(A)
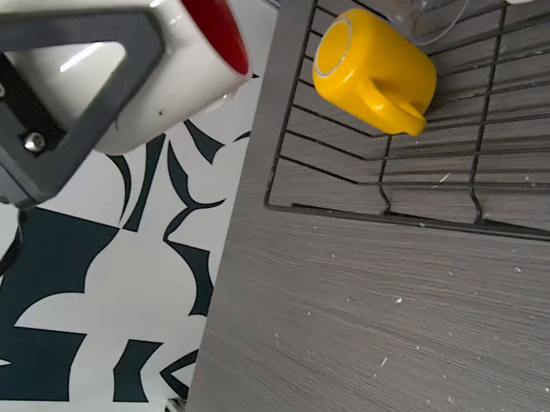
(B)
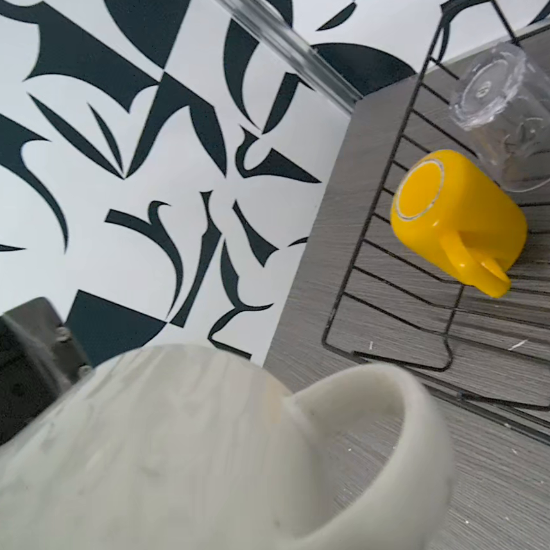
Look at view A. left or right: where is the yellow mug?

right

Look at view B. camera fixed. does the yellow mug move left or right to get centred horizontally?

left

